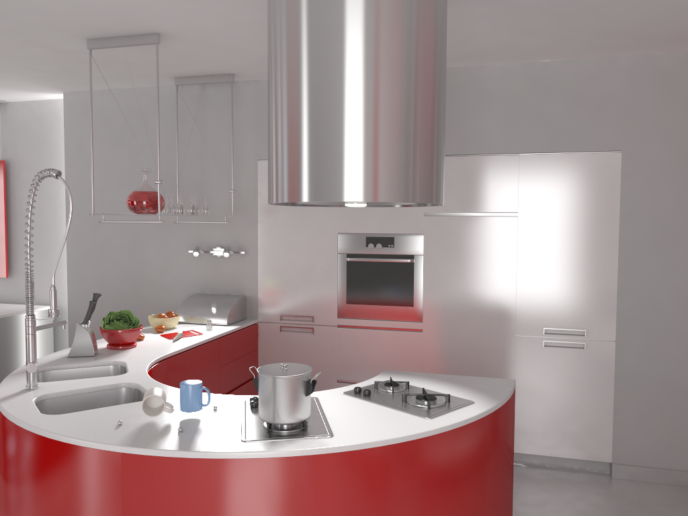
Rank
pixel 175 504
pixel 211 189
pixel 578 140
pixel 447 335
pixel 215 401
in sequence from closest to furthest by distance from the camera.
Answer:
pixel 175 504
pixel 215 401
pixel 578 140
pixel 447 335
pixel 211 189

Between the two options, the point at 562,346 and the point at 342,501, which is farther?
the point at 562,346

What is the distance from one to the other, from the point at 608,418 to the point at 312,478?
259cm

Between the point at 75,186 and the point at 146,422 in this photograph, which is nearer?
the point at 146,422

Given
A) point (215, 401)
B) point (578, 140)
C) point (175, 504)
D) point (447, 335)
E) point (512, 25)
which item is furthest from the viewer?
point (447, 335)

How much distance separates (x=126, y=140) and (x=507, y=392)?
344 centimetres

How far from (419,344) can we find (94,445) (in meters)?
2.50

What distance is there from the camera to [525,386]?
152 inches

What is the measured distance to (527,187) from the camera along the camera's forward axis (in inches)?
149

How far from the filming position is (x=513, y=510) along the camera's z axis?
330 centimetres

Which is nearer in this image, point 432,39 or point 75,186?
point 432,39

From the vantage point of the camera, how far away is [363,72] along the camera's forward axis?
186 centimetres

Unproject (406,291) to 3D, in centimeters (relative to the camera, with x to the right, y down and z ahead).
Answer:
(42, 23, 403)

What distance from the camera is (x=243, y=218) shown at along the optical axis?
432 cm

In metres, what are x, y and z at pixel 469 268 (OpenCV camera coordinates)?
(0.83, 0.07, 3.91)

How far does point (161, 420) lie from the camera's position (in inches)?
83.1

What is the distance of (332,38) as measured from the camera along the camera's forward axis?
1.87 m

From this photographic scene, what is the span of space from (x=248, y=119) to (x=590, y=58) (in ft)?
7.53

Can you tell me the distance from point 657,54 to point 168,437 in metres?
3.43

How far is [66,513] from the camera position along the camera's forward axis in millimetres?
1968

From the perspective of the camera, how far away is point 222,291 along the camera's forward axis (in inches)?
173

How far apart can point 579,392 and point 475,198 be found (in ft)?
4.57

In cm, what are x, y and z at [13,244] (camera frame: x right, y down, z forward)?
(-286, -12, 515)
